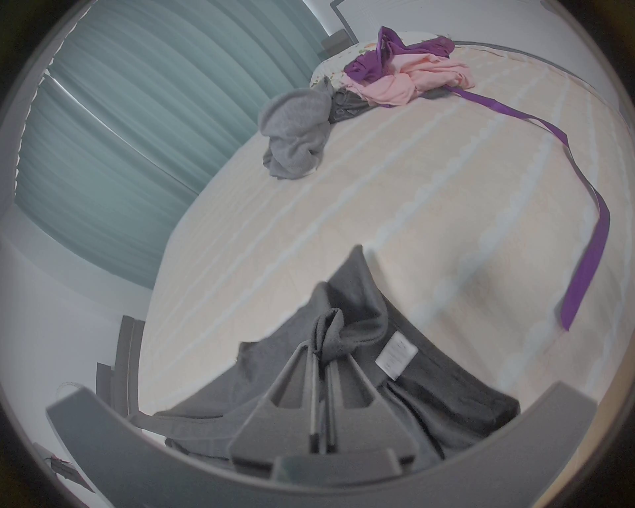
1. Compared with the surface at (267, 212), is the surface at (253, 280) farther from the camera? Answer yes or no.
no
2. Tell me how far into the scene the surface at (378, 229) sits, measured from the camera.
6.5 inches
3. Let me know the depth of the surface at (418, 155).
6.8 inches
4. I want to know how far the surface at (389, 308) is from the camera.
5.0 inches
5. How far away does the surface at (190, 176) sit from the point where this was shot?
46.5 inches
